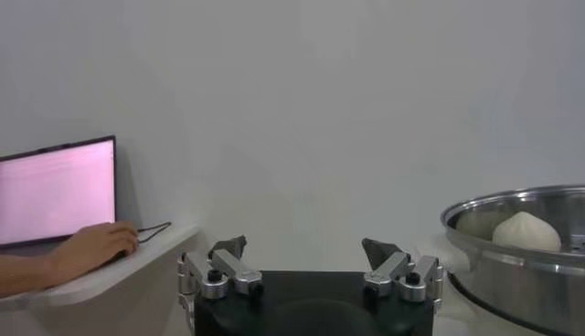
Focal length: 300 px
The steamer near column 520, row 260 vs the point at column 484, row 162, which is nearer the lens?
steamer near column 520, row 260
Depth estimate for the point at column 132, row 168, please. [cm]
74.4
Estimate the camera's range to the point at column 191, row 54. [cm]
68.7
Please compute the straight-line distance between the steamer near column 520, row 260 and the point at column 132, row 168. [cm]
77.4
